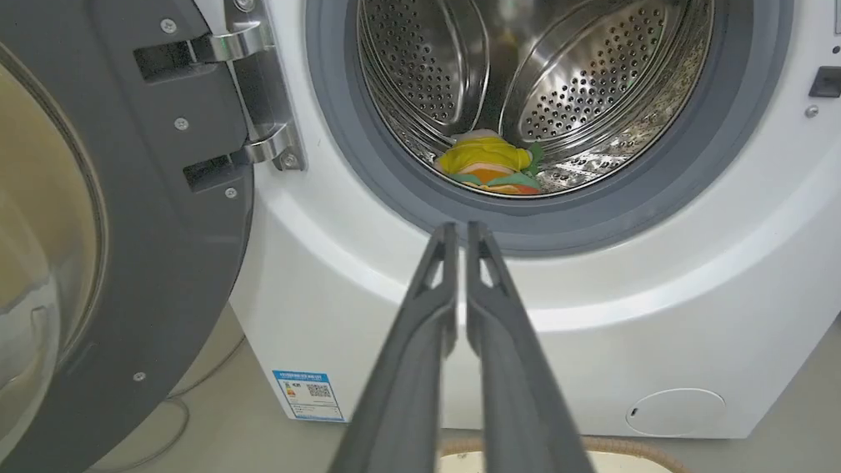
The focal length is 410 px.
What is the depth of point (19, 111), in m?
0.20
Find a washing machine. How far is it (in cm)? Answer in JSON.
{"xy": [219, 76], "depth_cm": 26.1}
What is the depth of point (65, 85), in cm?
20.9
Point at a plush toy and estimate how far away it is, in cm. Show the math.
Pixel: (493, 165)
Endpoints: (449, 149), (535, 175)
Apparent span = √((535 - 449)² + (175 - 149)²) = 90 px
Physical span ≈ 12.1 cm
Distance = focal length · physical span / apparent span = 410 · 12.1 / 90 = 55.1 cm
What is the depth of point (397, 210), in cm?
37.1
